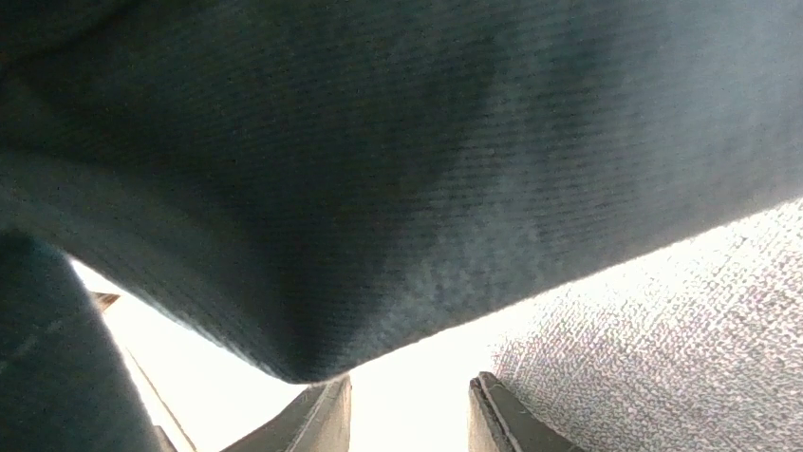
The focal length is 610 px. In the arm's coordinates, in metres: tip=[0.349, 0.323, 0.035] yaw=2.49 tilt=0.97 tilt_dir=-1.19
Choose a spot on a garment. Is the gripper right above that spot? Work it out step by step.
Garment: at (64, 120)
Going straight down, the gripper lands at: (461, 356)
Gap right in the picture ≈ 0.026 m (measured parallel to the ground, though from here the point appears left of the landing spot)
Gap up in the picture ≈ 0.070 m
Picture right, in the arm's axes = (cos(yaw), sin(yaw)) = (cos(2.49), sin(2.49)) = (-0.795, 0.606)
Picture up, in the arm's axes = (-sin(yaw), cos(yaw)) = (-0.606, -0.795)
Move = gap right × picture right + gap up × picture up = 0.026 × (-0.795, 0.606) + 0.070 × (-0.606, -0.795) = (-0.063, -0.040) m
New position = tip + move = (0.349, 0.323) + (-0.063, -0.040) = (0.286, 0.283) m
Distance to move = √((-0.063)² + (-0.040)²) = 0.075 m
Lined up (within 0.02 m)? 0.075 ≥ 0.02, so no
